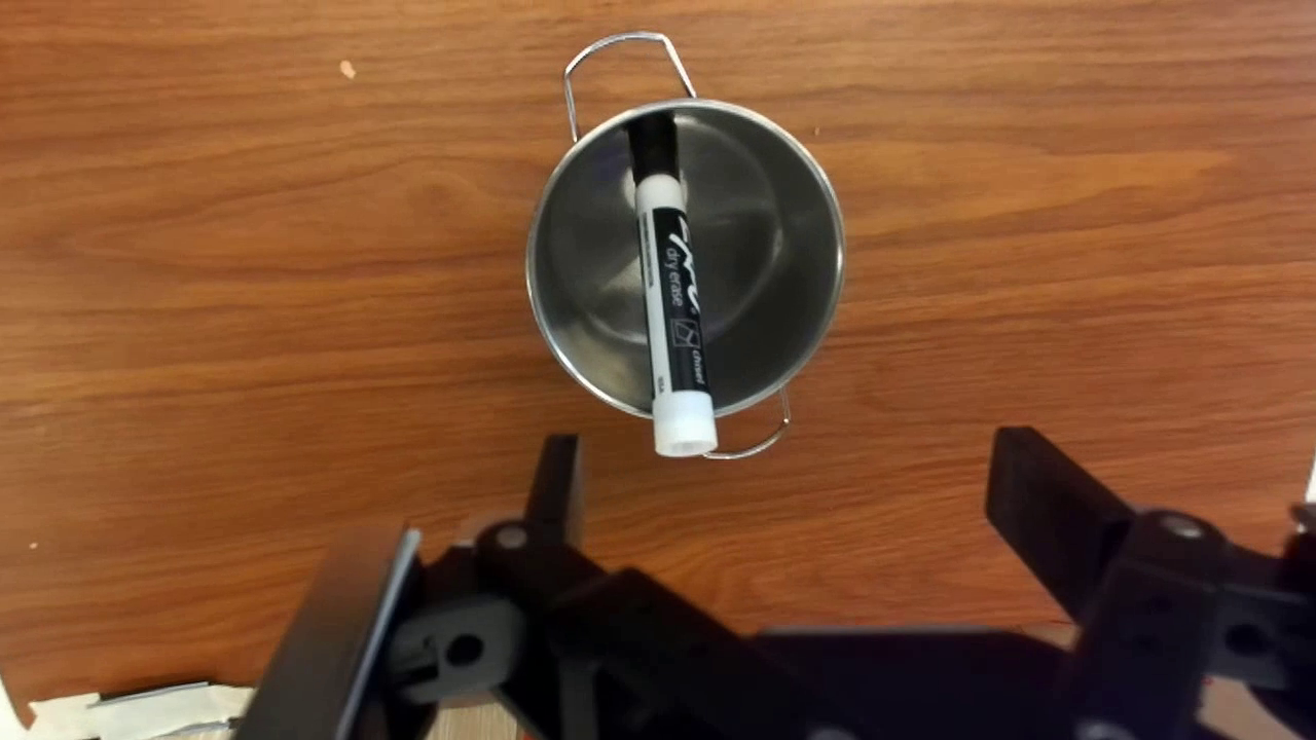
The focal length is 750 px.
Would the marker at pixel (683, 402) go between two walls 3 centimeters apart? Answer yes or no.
Yes
